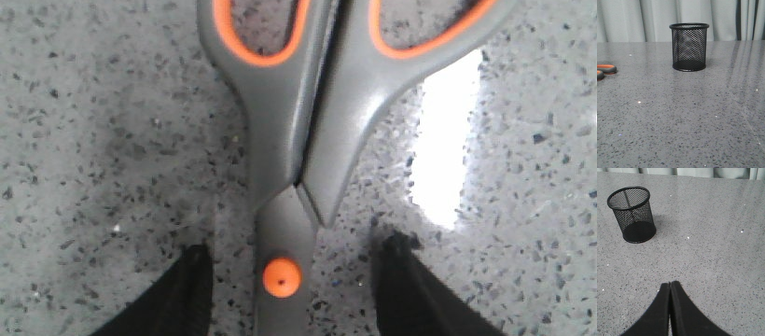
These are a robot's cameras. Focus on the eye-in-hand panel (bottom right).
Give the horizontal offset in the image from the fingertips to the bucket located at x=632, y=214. Left 0.073 m
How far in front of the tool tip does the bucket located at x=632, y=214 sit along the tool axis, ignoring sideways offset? 0.239 m
